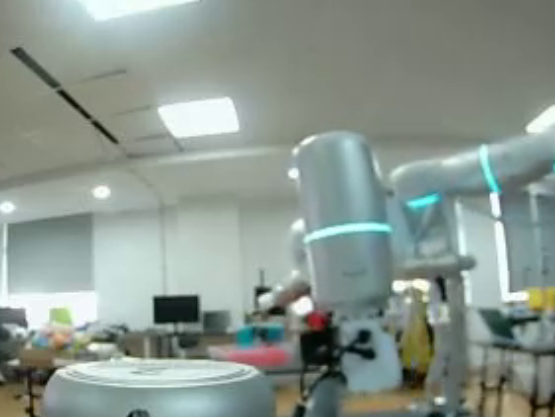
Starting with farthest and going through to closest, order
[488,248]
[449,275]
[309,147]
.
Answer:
[488,248] → [449,275] → [309,147]

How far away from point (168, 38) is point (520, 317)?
4451mm

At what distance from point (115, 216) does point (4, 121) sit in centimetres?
231.1

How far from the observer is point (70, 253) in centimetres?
485.5

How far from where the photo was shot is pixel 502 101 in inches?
137.05

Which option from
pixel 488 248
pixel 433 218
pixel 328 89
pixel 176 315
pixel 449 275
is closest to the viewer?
pixel 433 218

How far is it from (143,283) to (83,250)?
0.92 meters

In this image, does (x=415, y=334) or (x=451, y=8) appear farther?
(x=415, y=334)

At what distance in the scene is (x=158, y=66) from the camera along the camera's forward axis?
2721 mm

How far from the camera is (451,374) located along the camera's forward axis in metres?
2.19

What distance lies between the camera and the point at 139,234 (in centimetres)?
497.3

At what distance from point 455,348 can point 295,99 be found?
2.26 metres

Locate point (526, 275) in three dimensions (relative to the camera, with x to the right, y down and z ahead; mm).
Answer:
(3097, 624, 4434)

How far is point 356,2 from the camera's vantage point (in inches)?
90.09

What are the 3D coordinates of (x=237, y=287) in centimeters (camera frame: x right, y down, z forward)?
(-45.7, 92.7, 484.9)

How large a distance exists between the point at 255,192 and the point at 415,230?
4.44 m

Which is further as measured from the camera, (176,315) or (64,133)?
(176,315)

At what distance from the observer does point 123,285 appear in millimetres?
4788

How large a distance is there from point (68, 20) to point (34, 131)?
153.7 cm

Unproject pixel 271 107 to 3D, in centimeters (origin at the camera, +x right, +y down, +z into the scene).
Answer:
(-2.2, -86.8, 356.1)

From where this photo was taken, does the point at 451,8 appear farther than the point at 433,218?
Yes

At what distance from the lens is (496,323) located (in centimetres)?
234.0

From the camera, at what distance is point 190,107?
3319 mm
